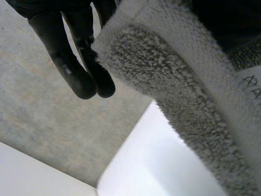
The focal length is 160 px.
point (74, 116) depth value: 62 cm
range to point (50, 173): 56 cm
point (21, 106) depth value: 55 cm
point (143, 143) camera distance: 56 cm
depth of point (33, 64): 55 cm
